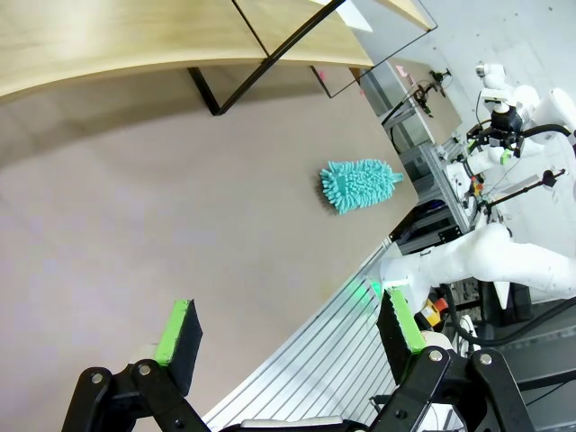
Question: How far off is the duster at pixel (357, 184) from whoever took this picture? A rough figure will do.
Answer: 72 centimetres.

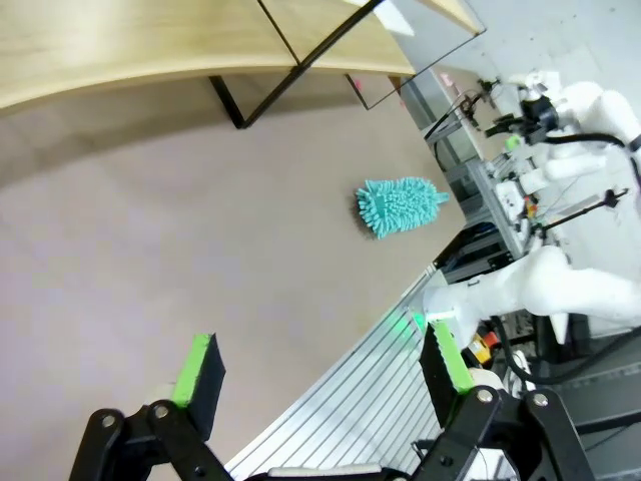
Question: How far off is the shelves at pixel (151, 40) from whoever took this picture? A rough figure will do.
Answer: 31 centimetres.

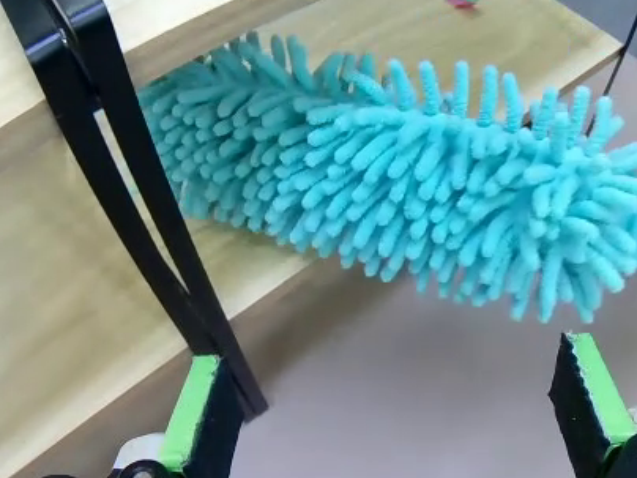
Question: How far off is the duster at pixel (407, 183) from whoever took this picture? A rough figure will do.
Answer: 24 centimetres.

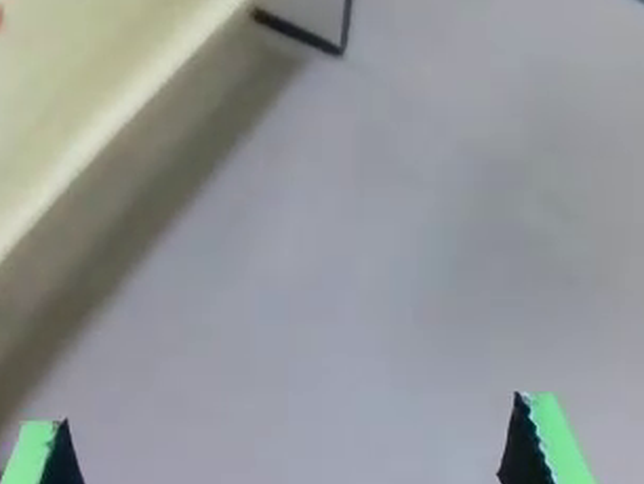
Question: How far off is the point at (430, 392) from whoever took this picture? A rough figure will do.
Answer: 47 centimetres.

